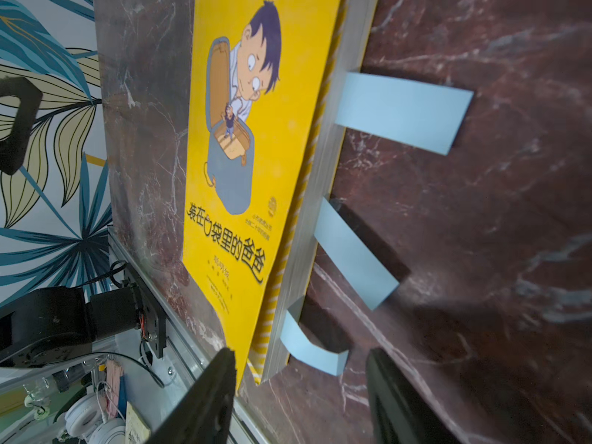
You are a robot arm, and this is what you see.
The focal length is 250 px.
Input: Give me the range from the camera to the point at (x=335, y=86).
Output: ~10.4 cm
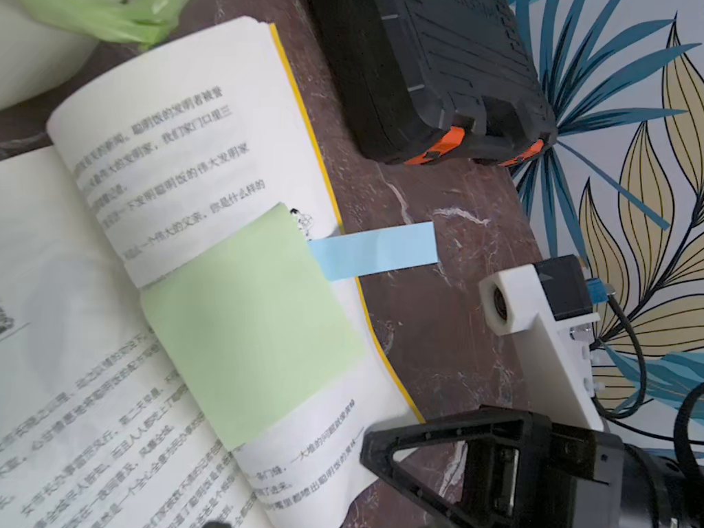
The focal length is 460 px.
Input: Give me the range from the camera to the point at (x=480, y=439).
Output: ~23.7 cm
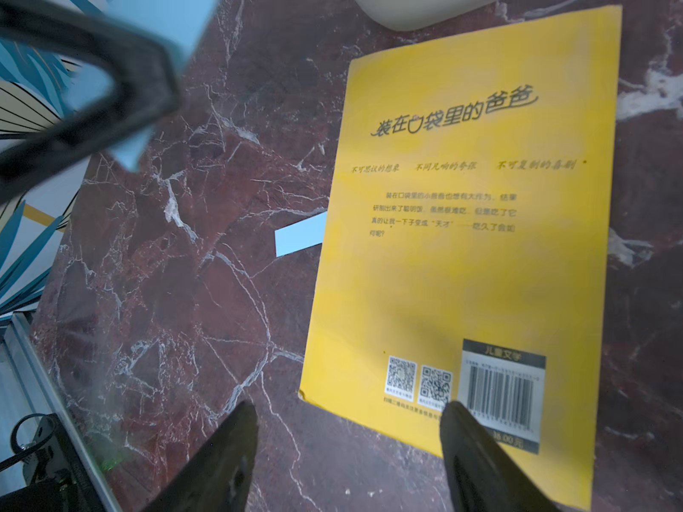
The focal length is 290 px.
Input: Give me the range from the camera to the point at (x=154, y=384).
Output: ~27.4 cm
